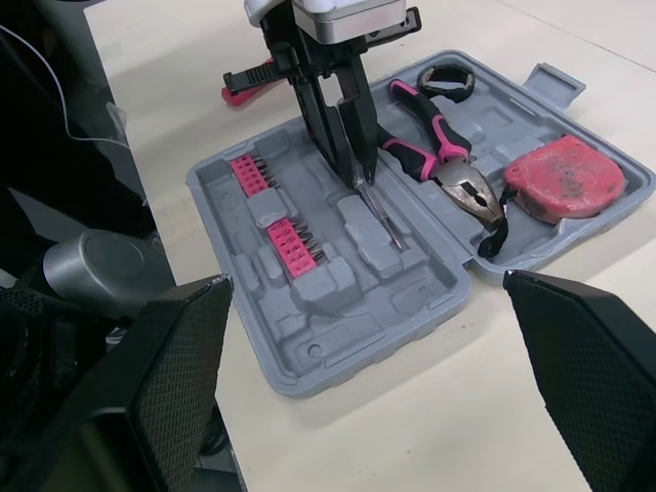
<question>Camera-wise, the pink tape measure at column 566, row 175 or the black tape roll at column 446, row 78, which is closer?</question>
<answer>The pink tape measure</answer>
<question>Judging by depth only, is the spot at pixel column 48, row 329 nearer to the viewer than the spot at pixel column 320, row 372?</question>
<answer>No</answer>
<question>How far is the black tape roll at column 446, row 78 away from the spot at pixel column 579, row 323?</question>
<answer>30.6 cm</answer>
<question>Would the spot at pixel column 579, row 323 be more than 10 cm from the camera in this shot?</question>
<answer>No</answer>
<question>what depth is the spot at pixel column 583, row 443 at</question>
<answer>7.2 cm</answer>
<question>What distance is the spot at pixel column 583, row 119 from the camera at?</question>
<answer>29.2 cm</answer>
<question>What depth would a depth sensor at the camera report for the spot at pixel column 472, row 290?</question>
<answer>23.0 cm</answer>
<question>What's the distance from my viewpoint to the spot at pixel column 444, row 90?</question>
<answer>31.3 cm</answer>
